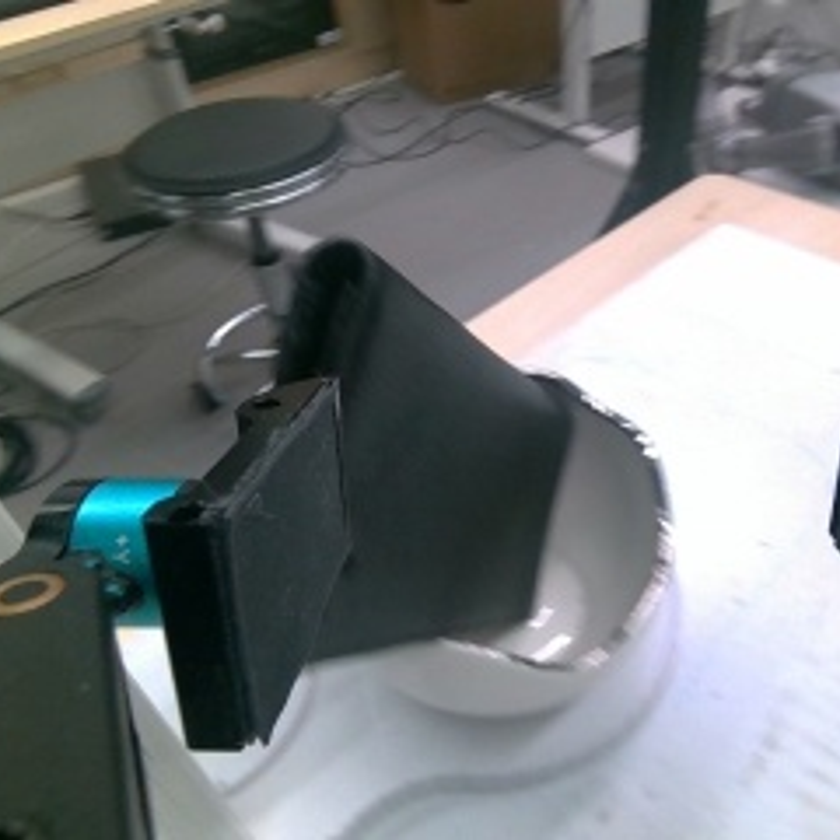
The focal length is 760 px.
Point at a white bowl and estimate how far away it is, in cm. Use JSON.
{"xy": [505, 673], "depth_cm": 24.9}
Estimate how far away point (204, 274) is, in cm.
177.8
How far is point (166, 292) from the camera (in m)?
1.734
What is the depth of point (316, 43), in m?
2.512
